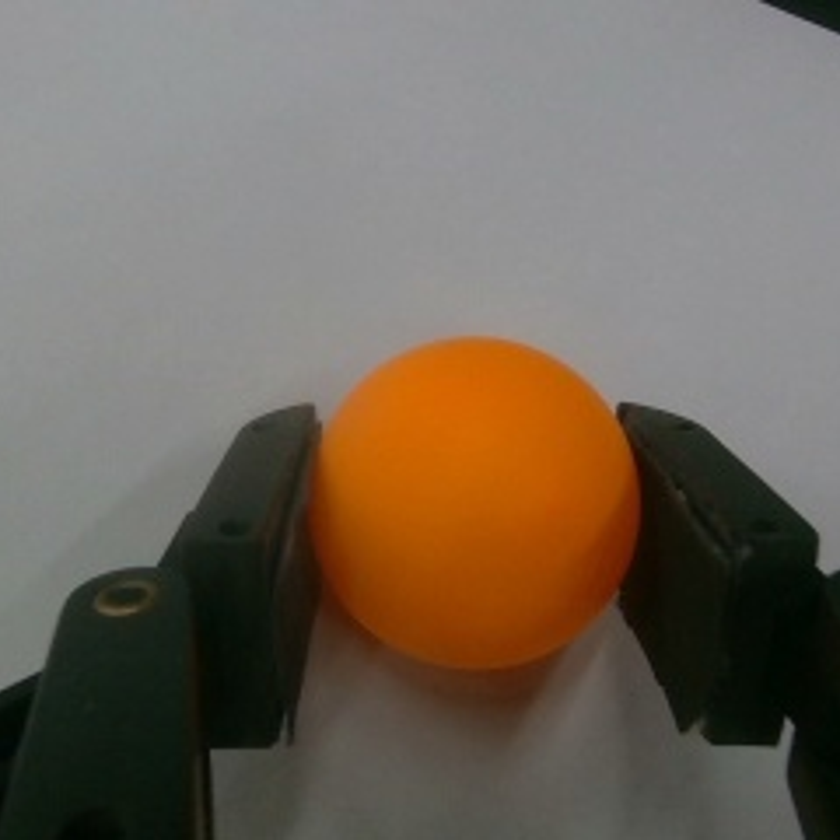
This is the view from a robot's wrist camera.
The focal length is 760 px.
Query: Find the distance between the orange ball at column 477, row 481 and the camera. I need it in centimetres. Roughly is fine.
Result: 7 centimetres
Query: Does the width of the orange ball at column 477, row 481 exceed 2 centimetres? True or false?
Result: True
